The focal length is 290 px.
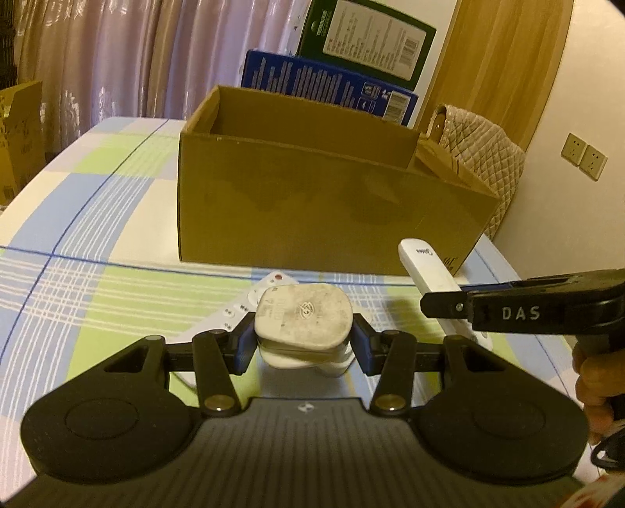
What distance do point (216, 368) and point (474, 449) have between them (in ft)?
0.228

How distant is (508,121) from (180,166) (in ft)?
3.116

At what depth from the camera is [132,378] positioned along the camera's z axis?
61mm

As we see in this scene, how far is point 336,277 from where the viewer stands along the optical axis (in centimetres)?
30.6

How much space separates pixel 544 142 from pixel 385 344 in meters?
1.075

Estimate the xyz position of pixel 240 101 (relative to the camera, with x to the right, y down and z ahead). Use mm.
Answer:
(-90, -203, 361)

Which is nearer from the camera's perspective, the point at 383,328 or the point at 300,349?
the point at 300,349

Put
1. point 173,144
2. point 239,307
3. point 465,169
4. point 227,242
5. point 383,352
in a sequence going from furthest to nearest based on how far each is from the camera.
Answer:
point 173,144 > point 465,169 > point 227,242 > point 239,307 > point 383,352

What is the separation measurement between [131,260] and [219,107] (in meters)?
0.241

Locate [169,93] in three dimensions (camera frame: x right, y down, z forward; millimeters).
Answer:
(-656, -744, 1157)

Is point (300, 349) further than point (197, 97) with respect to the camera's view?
No

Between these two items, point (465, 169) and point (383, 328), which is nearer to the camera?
point (383, 328)

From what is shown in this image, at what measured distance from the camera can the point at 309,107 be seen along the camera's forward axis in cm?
38.5

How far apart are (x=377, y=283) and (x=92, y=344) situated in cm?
28.5

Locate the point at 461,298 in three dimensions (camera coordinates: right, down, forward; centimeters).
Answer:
(9.5, 3.1, 15.8)

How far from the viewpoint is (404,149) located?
450mm

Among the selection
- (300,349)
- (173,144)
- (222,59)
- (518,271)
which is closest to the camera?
(300,349)

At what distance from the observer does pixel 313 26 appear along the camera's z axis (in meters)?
0.333

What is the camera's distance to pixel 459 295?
0.160 metres

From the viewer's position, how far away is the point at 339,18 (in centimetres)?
32.7

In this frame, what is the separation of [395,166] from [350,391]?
1.256 ft

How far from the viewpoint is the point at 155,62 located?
3.295 feet

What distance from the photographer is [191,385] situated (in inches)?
6.60
